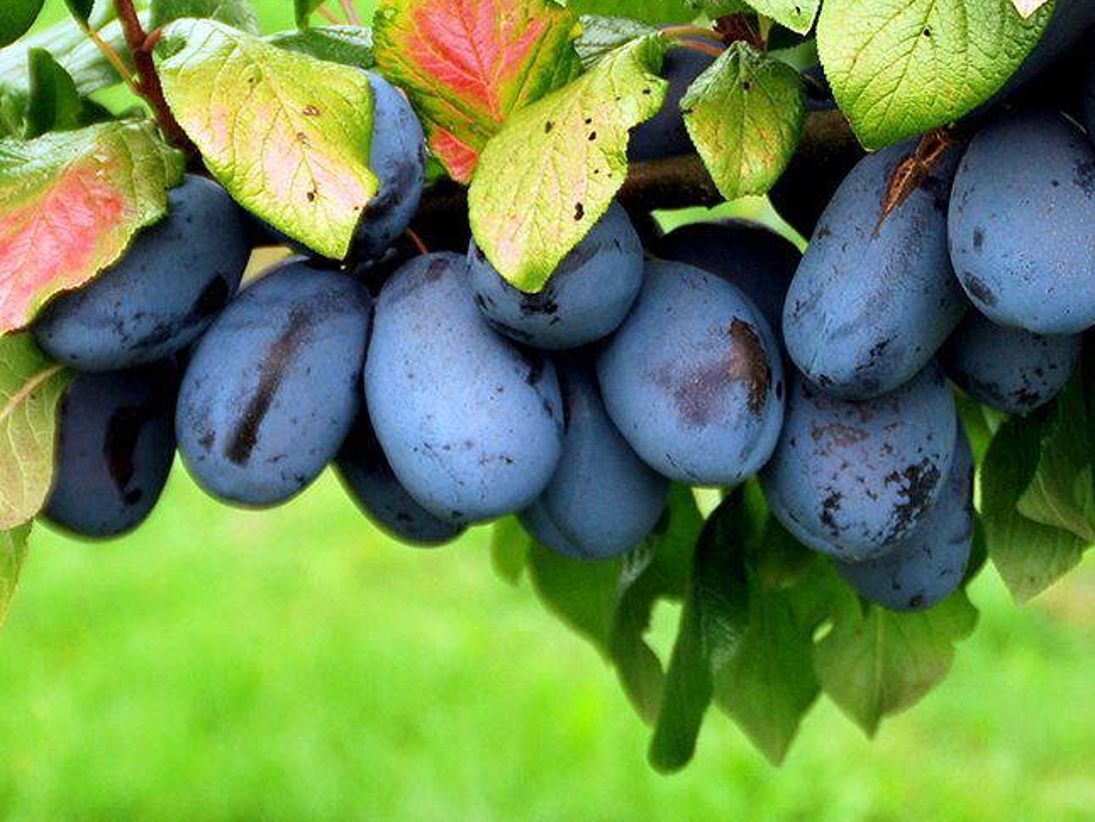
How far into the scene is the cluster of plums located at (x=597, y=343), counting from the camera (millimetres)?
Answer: 571
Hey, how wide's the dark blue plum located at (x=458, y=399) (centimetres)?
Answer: 3.4
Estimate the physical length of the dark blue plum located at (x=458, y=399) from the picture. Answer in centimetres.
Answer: 5.0
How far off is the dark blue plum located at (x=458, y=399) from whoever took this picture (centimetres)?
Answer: 54.8
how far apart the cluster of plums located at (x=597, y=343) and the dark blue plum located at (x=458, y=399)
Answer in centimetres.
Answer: 3.6
